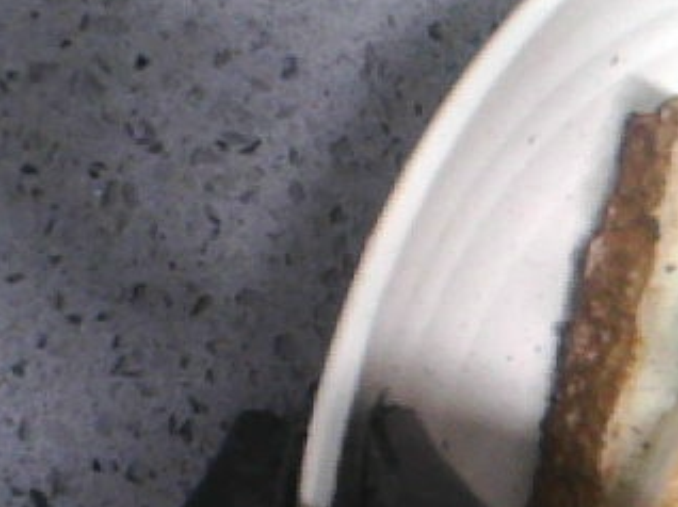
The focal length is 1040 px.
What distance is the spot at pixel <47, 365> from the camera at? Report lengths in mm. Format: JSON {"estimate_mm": 121}
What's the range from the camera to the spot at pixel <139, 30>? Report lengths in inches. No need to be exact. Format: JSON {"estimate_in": 5}
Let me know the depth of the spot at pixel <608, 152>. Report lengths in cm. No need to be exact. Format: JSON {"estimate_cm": 14}
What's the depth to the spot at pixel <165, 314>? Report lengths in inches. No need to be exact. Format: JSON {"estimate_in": 5}
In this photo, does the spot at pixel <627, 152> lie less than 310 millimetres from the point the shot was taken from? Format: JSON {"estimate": true}
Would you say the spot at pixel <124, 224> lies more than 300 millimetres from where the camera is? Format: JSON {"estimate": false}
